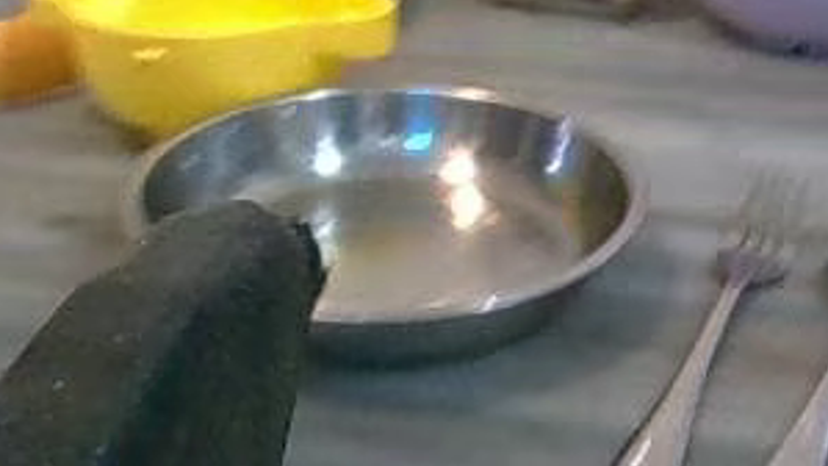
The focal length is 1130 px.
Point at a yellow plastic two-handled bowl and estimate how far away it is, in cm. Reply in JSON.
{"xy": [184, 40], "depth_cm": 39.3}
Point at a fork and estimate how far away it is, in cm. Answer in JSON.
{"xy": [757, 253], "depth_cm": 37.8}
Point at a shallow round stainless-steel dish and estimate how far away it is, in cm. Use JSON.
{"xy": [461, 206], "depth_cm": 38.8}
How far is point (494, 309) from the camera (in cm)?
29.7
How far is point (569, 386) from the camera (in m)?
0.314
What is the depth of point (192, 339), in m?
0.074
